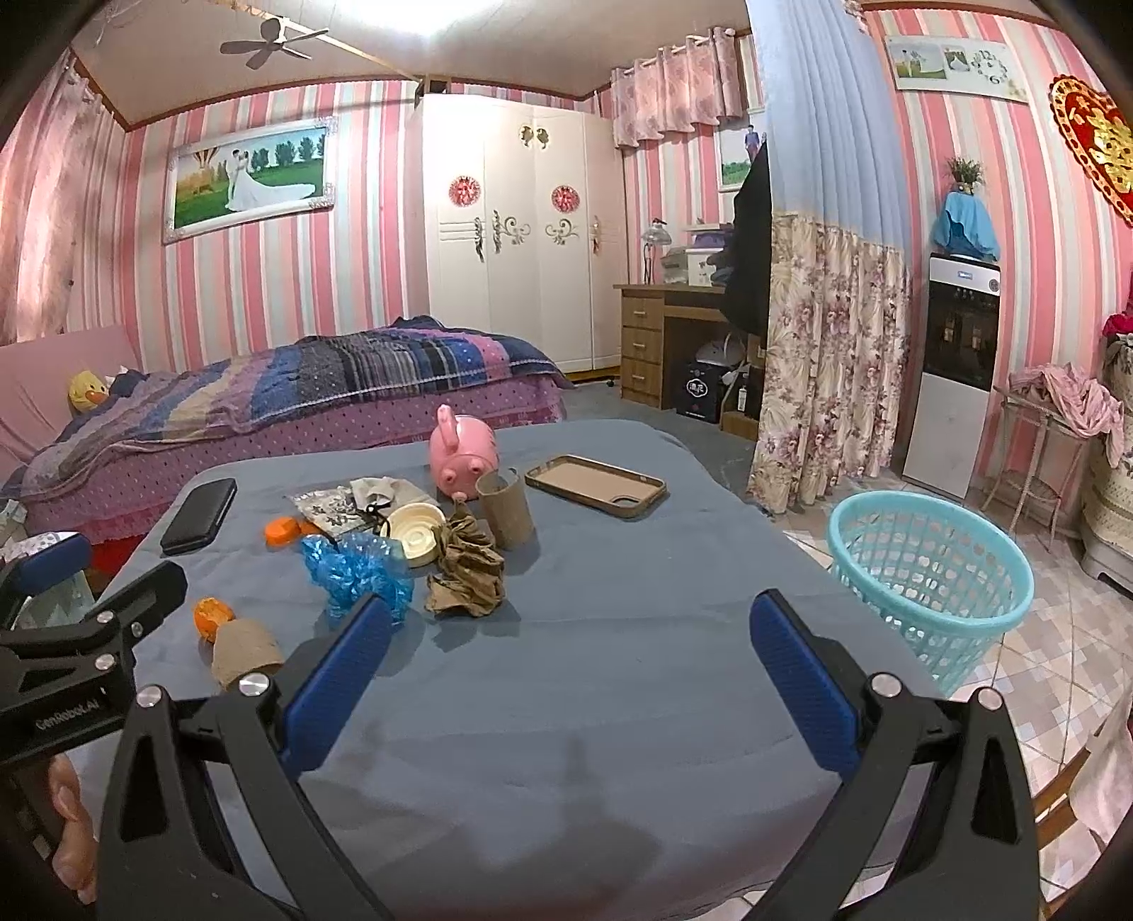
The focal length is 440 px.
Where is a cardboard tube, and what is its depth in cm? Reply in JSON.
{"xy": [503, 509], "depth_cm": 35.9}
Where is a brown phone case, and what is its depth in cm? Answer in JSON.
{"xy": [594, 486], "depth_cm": 47.0}
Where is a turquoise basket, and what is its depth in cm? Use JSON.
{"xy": [928, 574], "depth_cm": 39.5}
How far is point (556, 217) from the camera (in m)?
2.723
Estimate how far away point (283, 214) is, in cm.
218.7
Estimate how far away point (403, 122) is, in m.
2.354
